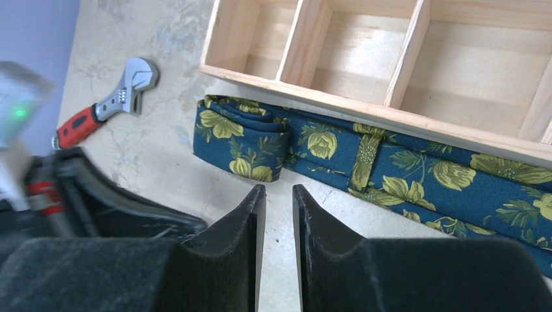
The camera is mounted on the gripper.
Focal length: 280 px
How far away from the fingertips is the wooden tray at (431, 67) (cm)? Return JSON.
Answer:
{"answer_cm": 14.4}
